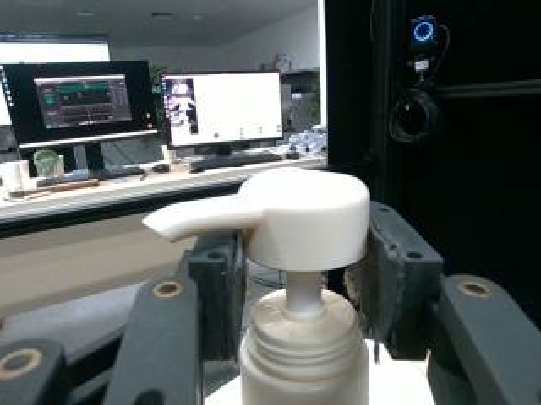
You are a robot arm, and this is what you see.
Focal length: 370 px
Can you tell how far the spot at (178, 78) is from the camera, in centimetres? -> 176 cm
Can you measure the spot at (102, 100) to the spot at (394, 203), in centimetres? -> 138 cm
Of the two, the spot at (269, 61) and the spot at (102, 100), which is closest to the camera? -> The spot at (102, 100)
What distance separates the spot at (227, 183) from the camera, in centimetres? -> 115 cm
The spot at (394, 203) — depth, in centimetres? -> 140 cm
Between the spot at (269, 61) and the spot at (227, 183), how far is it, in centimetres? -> 559 cm
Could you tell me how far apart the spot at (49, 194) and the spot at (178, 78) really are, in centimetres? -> 79 cm
